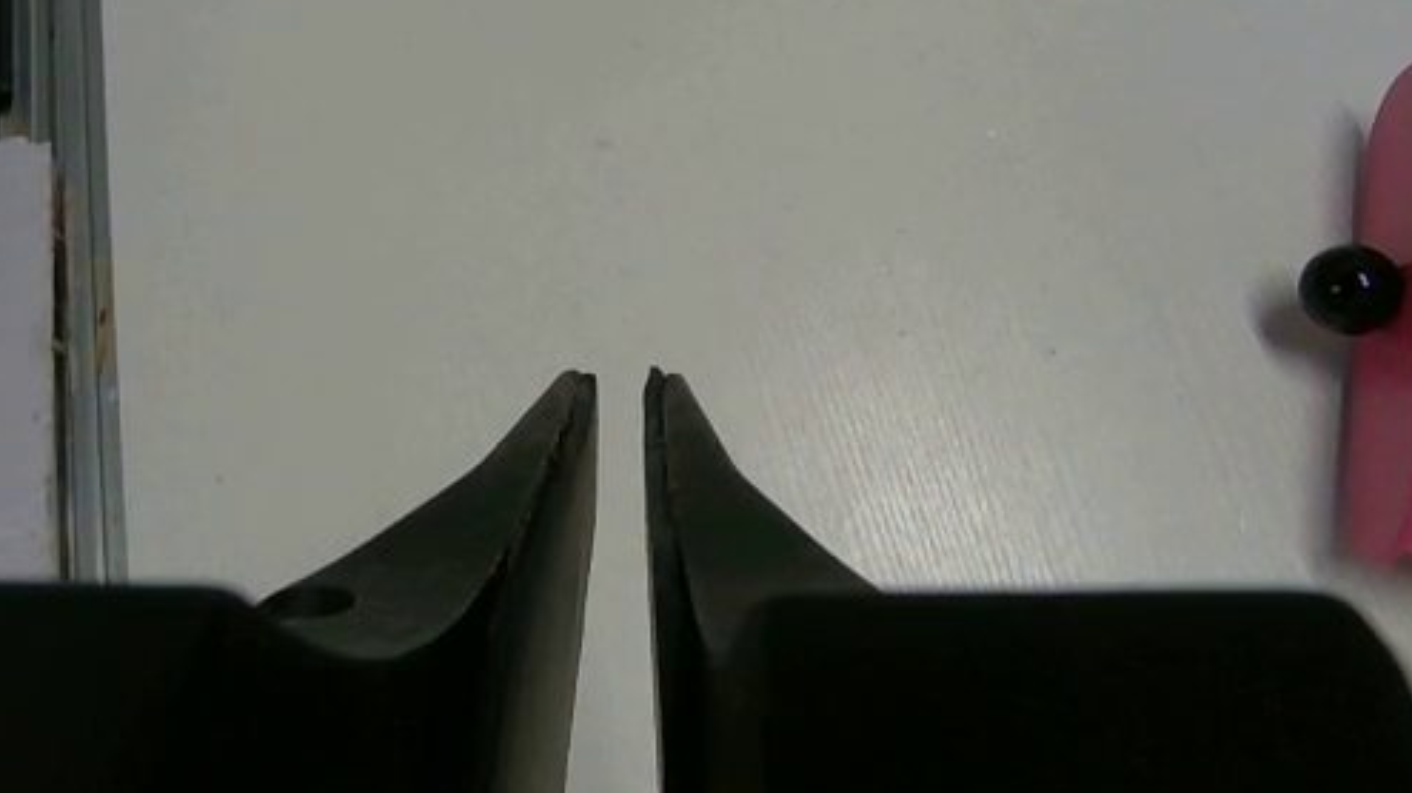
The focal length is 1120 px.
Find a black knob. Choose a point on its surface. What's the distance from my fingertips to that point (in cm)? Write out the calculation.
Where the fingertips would meet: pixel (620, 400), depth ≈ 14.9 cm
Black knob: pixel (1356, 286), depth ≈ 36.3 cm
Ahead = object depth − fingertip depth = 36.3 − 14.9 = 21.4 cm
Right of the fingertips ≈ 23.1 cm
Down from the fingertips ≈ -1.3 cm
Total distance = √(ahead² + right² + down²) = √(21.4² + 23.1² + (-1.3)²) = 31.5 cm
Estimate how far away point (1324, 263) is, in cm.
37.1
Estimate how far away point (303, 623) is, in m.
0.071
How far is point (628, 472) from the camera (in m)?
0.399
